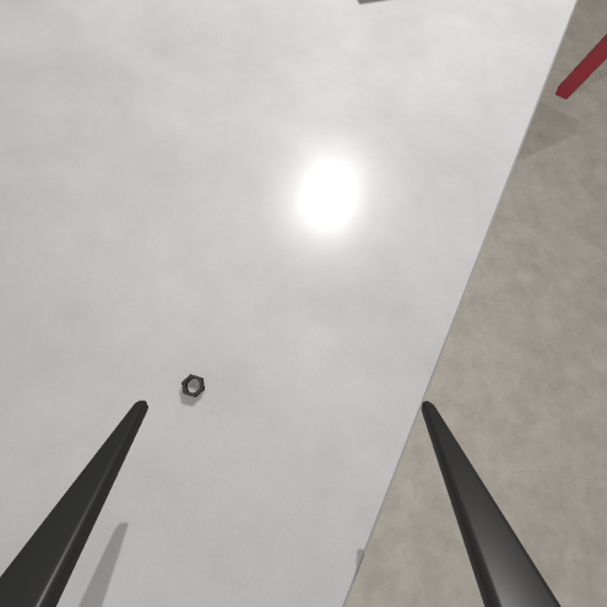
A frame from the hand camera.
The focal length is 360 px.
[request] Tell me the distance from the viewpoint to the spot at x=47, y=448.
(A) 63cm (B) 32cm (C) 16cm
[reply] C
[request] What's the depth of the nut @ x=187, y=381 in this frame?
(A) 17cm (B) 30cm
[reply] A
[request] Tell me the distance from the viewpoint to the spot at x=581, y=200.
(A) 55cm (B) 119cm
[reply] B
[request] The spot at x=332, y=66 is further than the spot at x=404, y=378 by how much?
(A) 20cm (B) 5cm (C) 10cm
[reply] B
